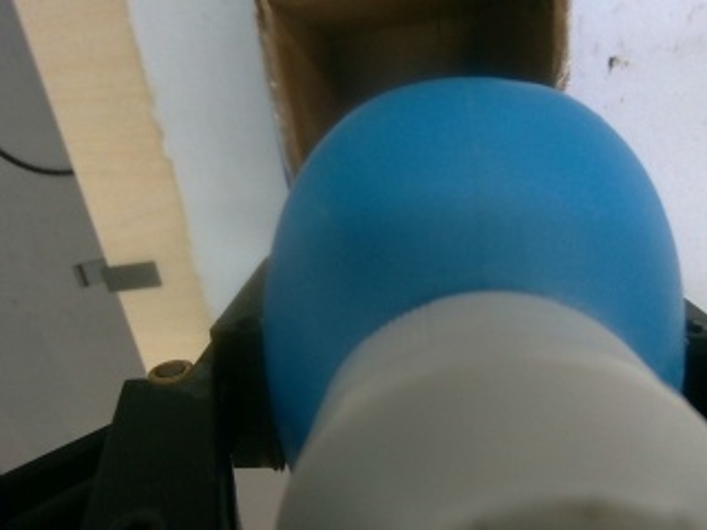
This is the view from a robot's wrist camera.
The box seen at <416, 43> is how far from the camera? around 297 millimetres
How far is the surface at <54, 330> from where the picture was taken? around 1206 millimetres
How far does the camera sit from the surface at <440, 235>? around 80 millimetres
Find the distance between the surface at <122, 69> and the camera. around 347 millimetres
